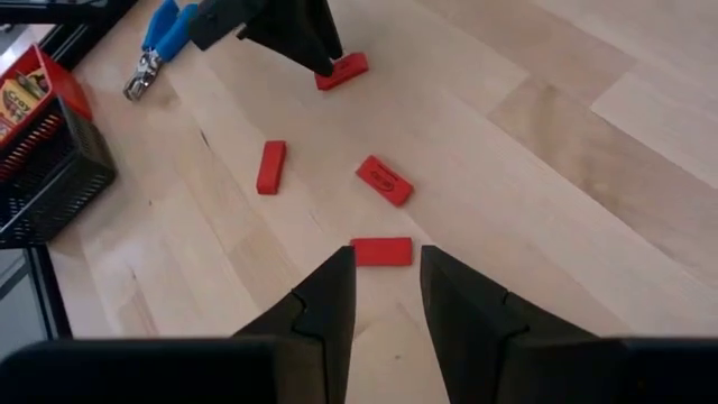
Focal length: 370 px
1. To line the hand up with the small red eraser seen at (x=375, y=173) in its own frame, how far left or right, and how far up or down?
The gripper should go 0.4 cm right and 2.6 cm down.
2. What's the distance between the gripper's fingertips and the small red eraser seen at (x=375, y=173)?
18.5 cm, roughly.
